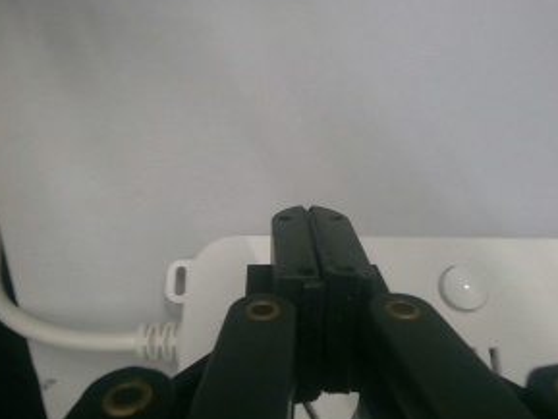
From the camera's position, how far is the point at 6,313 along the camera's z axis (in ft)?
0.501

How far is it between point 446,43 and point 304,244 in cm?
17.5

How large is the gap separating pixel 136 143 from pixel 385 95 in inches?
4.58

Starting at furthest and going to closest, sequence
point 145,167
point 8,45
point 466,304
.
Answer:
point 8,45 → point 145,167 → point 466,304

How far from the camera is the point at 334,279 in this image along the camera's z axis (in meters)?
0.070

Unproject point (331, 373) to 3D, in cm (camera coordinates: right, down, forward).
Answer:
(0.9, 2.8, 7.2)

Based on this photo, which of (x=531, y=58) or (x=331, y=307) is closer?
(x=331, y=307)

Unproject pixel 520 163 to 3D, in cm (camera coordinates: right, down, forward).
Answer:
(10.6, -2.0, 18.8)

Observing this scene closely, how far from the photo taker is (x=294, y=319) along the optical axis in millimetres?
64

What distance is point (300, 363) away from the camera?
0.071m

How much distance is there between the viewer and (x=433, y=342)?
0.193 ft

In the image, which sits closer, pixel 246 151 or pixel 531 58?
pixel 246 151

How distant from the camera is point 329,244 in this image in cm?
7.9

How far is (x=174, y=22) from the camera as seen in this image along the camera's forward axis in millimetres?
210

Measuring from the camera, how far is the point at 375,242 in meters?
0.140

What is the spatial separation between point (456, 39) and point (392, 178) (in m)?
0.086

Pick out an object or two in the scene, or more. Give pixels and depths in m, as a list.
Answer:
- power strip (530, 292): 0.136 m

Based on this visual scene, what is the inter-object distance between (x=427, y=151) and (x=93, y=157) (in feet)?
0.483
